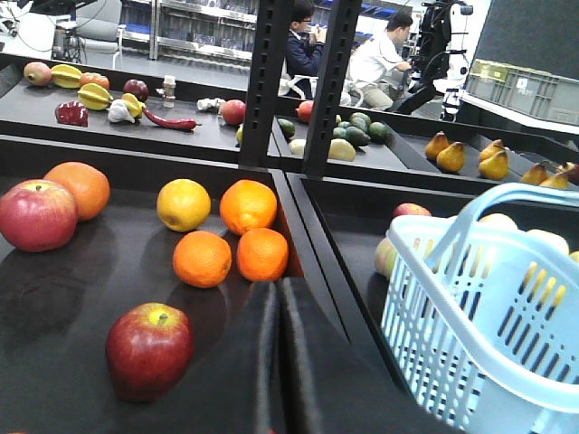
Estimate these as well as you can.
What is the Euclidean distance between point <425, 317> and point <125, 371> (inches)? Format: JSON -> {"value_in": 11.0}
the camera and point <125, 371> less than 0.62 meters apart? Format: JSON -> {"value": true}
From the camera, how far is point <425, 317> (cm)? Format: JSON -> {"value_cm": 43.8}
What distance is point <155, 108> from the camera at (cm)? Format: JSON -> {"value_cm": 142.2}
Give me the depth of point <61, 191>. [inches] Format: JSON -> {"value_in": 23.5}
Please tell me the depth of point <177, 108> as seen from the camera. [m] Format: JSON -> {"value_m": 1.475}
